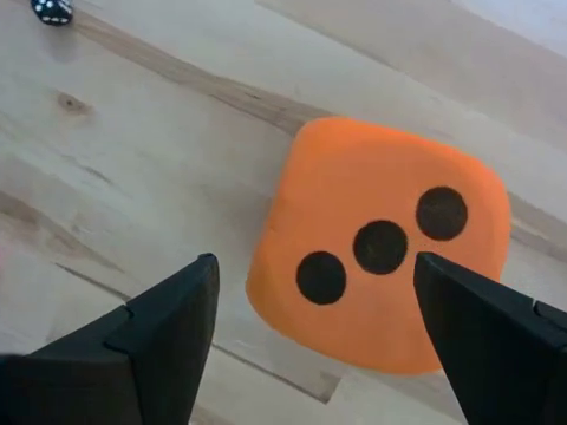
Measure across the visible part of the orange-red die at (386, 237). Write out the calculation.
Real size ≈ 7.8 cm
Edge pixels: (344, 360), (421, 137)
Size in pixels = √((421 − 344)² + (360 − 137)²) = 236 px
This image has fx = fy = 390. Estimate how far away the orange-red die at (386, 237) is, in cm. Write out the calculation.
Distance = focal length × real size ÷ size in pixels = 390 × 7.8 ÷ 236 = 12.9 cm
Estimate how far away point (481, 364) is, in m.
0.08
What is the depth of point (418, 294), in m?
0.10
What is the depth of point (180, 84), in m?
0.21
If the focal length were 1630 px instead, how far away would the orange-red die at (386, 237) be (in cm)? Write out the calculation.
Distance = focal length × real size ÷ size in pixels = 1630 × 7.8 ÷ 236 = 53.9 cm
